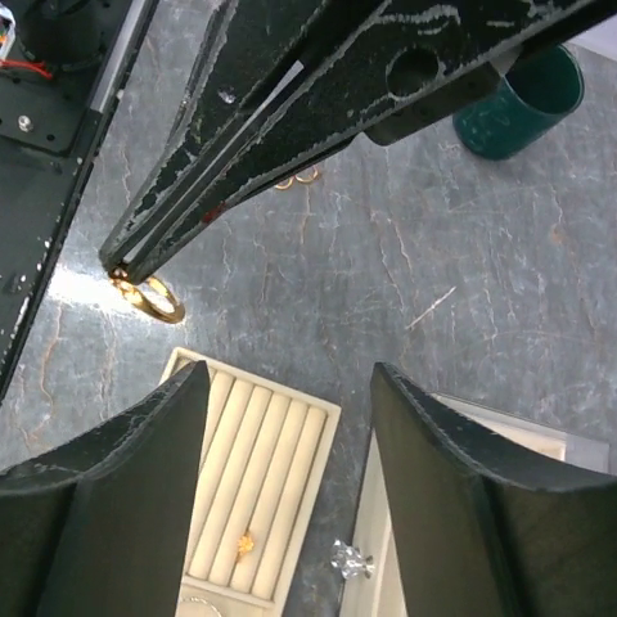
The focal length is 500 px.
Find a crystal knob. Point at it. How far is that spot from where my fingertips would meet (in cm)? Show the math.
Where the fingertips would meet: pixel (289, 379), depth ≈ 14.9 cm
Crystal knob: pixel (347, 559), depth ≈ 33.0 cm
Ahead = object depth - fingertip depth = 33.0 - 14.9 = 18.1 cm
Right of the fingertips ≈ 3.6 cm
Down from the fingertips ≈ 14.5 cm
Straight-line distance = √(ahead² + right² + down²) = √(18.1² + 3.6² + 14.5²) = 23.5 cm
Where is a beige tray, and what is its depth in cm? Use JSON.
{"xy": [268, 431], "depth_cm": 37.7}
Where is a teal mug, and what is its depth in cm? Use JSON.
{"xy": [539, 93], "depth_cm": 48.7}
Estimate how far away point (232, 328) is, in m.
0.405
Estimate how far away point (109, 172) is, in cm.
41.2
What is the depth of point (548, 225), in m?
0.511
